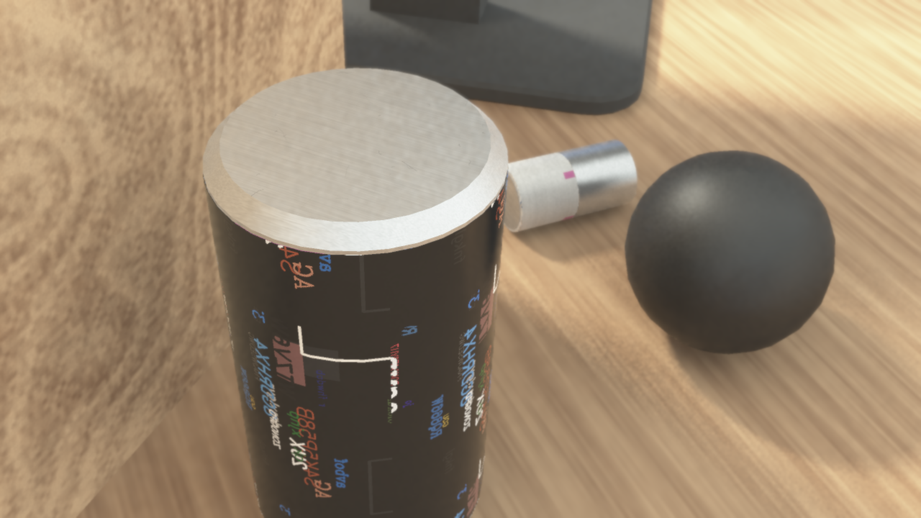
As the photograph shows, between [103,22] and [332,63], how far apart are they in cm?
11.7

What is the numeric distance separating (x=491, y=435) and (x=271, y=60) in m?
0.134

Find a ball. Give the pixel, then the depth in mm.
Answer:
(729, 252), 295 mm

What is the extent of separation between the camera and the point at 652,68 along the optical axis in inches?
18.95

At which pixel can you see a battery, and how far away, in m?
(568, 184), 0.373 m

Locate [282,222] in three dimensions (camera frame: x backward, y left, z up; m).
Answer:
(-0.194, 0.035, 0.007)

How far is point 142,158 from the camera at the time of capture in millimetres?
260

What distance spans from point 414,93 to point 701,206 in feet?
0.371

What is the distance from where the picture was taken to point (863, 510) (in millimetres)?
293

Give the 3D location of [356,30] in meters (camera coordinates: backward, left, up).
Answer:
(-0.479, 0.050, 0.110)

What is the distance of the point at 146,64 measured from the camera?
0.250 meters

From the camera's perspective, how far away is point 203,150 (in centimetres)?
28.5

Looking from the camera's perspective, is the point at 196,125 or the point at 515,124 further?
the point at 515,124

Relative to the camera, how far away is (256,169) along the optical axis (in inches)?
8.05

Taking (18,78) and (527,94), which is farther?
(527,94)

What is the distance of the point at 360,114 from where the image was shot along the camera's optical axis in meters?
0.221

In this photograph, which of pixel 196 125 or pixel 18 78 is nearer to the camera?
pixel 18 78

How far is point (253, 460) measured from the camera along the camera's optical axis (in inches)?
10.34

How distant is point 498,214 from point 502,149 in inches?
0.59
